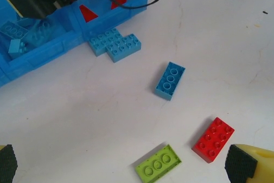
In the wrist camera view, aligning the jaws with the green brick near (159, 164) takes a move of 62 mm to the right and 183 mm down.
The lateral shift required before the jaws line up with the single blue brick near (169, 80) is 92 mm to the right.
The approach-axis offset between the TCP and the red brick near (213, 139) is 180 mm.
